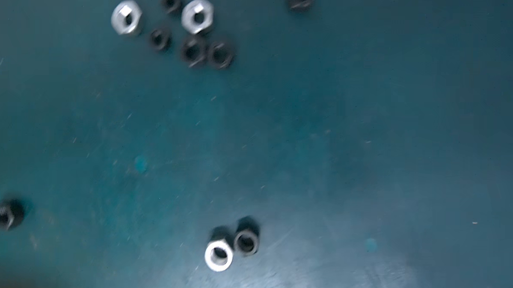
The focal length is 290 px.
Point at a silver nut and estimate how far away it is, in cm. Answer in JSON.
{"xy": [197, 13], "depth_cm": 25.2}
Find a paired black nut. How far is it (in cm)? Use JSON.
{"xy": [9, 213], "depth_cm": 28.9}
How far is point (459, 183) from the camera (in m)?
0.23
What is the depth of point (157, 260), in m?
0.27
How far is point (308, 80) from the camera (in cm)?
24.3
